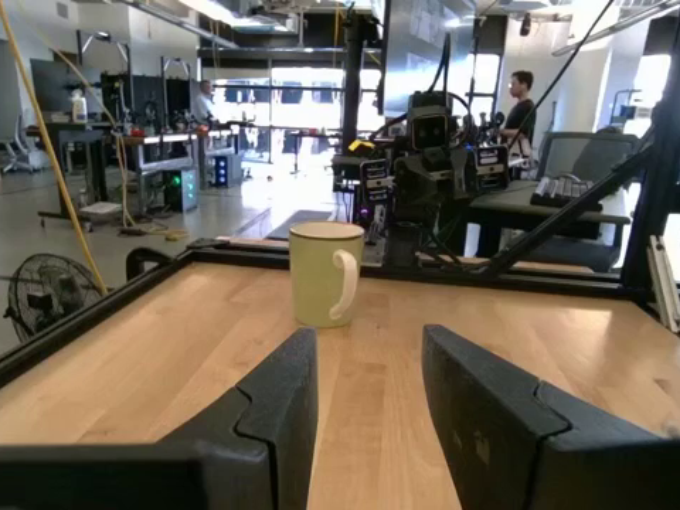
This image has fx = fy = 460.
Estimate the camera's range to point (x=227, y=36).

That's 201.5 inches.

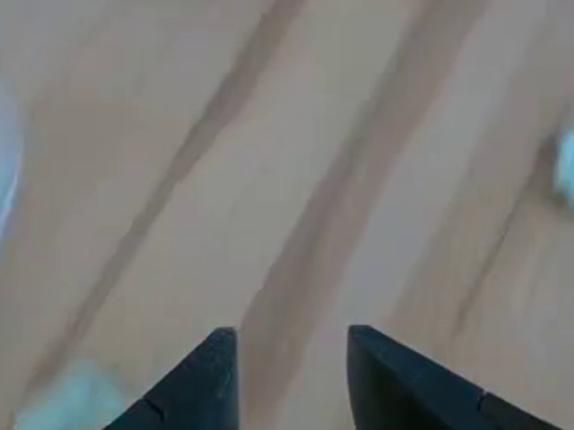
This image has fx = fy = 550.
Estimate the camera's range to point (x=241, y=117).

That's 7.5 inches.

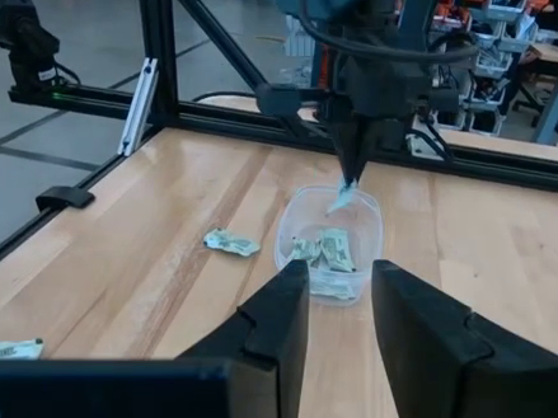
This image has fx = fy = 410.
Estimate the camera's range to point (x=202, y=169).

That's 22.3 inches.

